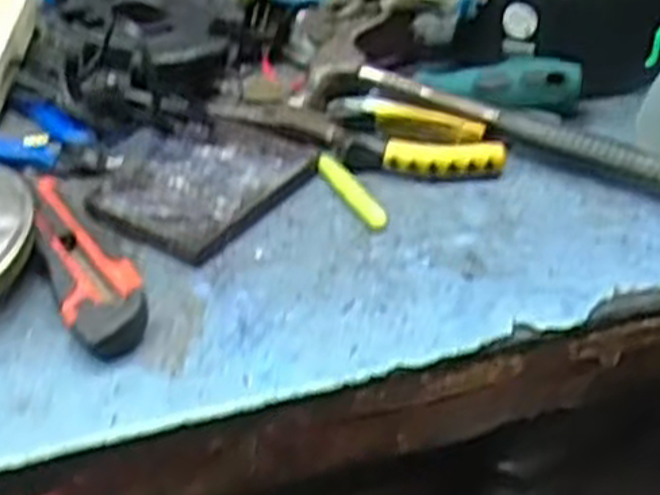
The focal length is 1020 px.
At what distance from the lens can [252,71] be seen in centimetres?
67.3

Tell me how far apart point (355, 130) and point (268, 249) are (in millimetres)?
96

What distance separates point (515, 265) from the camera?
0.506 metres

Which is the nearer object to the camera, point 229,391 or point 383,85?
point 229,391

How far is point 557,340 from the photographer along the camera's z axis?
472 millimetres

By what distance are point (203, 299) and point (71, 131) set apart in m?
0.170

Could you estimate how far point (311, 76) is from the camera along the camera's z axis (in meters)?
0.618

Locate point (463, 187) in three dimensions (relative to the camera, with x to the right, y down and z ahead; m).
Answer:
(0.071, -0.032, 0.557)

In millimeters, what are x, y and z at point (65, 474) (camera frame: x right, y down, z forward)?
(-111, 95, 427)

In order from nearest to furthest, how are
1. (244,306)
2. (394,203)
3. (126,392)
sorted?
(126,392)
(244,306)
(394,203)

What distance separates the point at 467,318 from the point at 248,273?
0.108 m

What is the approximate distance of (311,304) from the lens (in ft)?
1.594

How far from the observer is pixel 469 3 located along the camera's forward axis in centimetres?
62.2

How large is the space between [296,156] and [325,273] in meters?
0.092

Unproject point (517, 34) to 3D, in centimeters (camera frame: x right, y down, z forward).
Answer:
(11.4, -13.0, 63.1)

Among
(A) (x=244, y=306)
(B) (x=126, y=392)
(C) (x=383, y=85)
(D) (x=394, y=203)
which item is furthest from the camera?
(C) (x=383, y=85)

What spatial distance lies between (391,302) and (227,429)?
0.332 ft

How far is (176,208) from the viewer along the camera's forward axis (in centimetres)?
52.5

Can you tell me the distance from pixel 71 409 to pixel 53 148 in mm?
207

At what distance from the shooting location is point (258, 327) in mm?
475

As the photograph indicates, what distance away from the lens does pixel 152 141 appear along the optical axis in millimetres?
575

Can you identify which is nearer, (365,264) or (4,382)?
(4,382)

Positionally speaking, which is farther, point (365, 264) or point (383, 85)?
point (383, 85)
